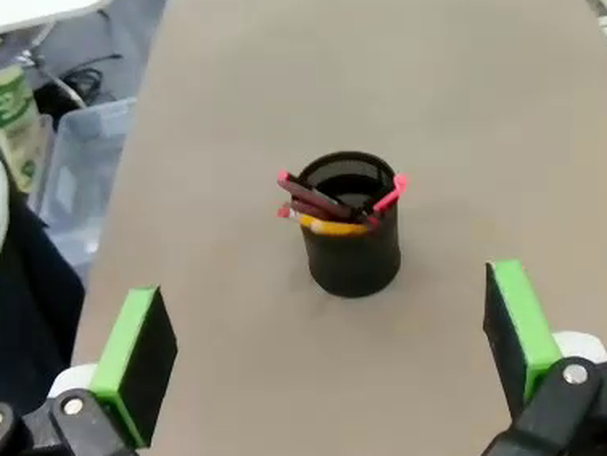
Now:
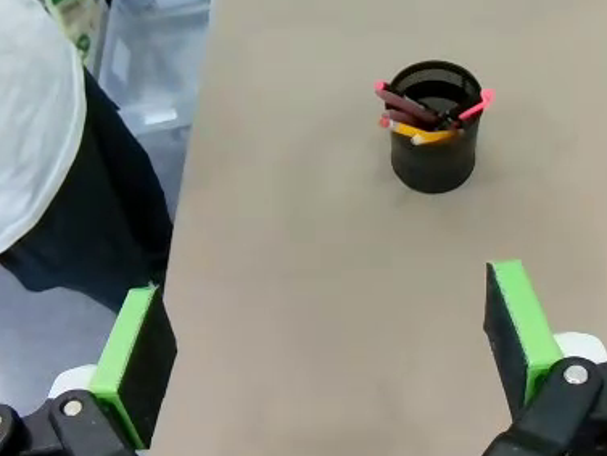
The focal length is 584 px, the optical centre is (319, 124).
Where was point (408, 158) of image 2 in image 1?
[324, 260]
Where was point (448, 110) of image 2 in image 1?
[362, 203]
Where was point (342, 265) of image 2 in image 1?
[256, 376]
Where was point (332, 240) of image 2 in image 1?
[246, 351]
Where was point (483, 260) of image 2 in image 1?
[414, 366]
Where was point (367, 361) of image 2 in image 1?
out of view
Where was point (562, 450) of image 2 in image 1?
on the gripper
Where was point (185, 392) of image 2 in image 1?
out of view
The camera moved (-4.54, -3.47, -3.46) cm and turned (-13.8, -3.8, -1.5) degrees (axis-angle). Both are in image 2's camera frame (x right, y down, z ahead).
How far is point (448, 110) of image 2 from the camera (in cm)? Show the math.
Match in image 1: (362, 203)
Lens distortion: small
Without the rotation = (362, 203) rotated by (13.8, 3.8, 1.5) degrees = (401, 63)
Parallax in x = 401 - 448 = -47 px
Pixels from centre = 401 - 319 = 82 px
Depth = (focal length * move right - pixels from centre * move ahead) / parallax = (584 * (-4.54) - 82 * (-3.46)) / (-47) = (-2651.36 - (-283.72)) / (-47) = -2367.64 / (-47) = 50.4 cm
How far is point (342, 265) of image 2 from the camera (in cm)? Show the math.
Match in image 1: (256, 376)
Lens distortion: too large to triangulate
Depth by eye: about 51.9 cm
